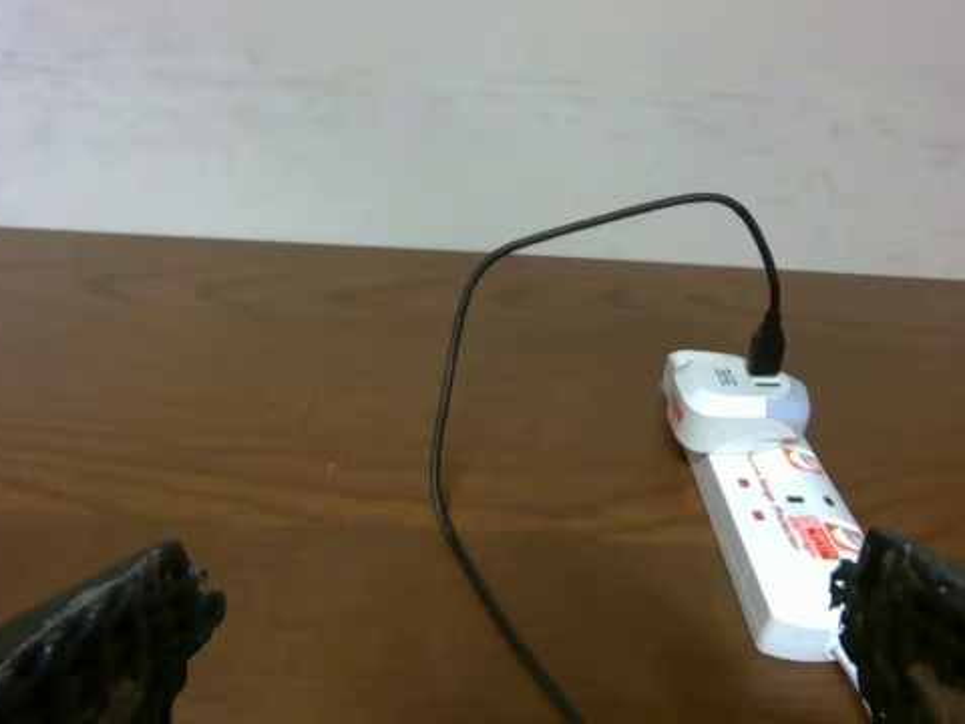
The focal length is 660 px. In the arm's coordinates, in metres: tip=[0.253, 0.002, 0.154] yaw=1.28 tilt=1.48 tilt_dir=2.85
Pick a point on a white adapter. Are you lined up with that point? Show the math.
White adapter: pixel (787, 529)
Going straight down, the gripper lands: below the image
Error right in the image: about 0.128 m
Error up in the image: about 0.153 m
Image right, in the arm's axes = (cos(yaw), sin(yaw)) = (cos(1.28), sin(1.28)) = (0.287, 0.958)
Image up, in the arm's axes = (-sin(yaw), cos(yaw)) = (-0.958, 0.287)
Move = error right * image right + error up * image up = 0.128 * (0.287, 0.958) + 0.153 * (-0.958, 0.287) = (-0.110, 0.167) m
Target = tip + move = (0.253, 0.002) + (-0.110, 0.167) = (0.143, 0.169) m
Distance to move = sqrt((-0.110)^2 + 0.167^2) = 0.200 m
Lined up (within 0.02 m)? 0.200 >= 0.02, so no
